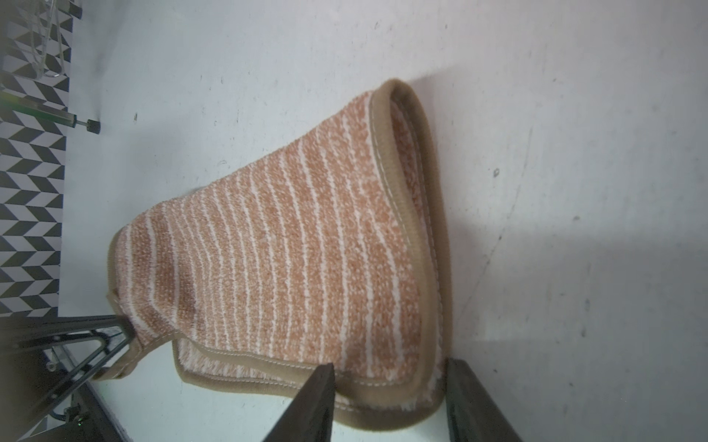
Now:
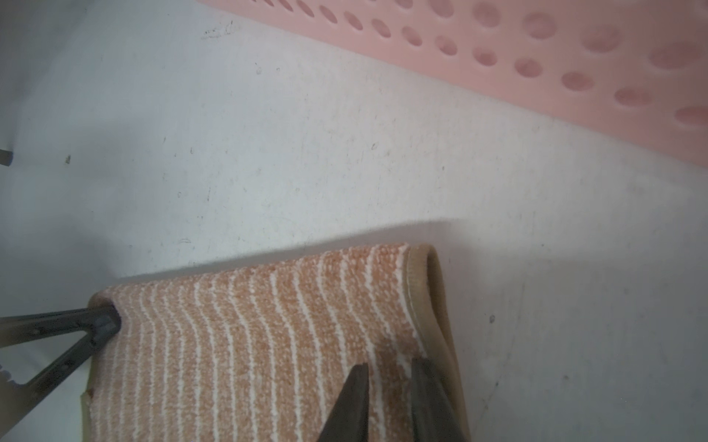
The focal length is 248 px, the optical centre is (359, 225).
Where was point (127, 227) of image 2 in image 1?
[180, 161]
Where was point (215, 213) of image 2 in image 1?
[243, 132]
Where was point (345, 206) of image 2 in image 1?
[351, 94]
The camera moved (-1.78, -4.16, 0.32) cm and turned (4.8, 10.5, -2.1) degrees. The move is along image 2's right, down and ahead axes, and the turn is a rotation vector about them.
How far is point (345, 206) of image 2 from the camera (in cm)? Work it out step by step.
Match in image 1: (351, 94)
Lens distortion: small, but non-square pixels can throw off triangulation
Depth: about 12.1 cm
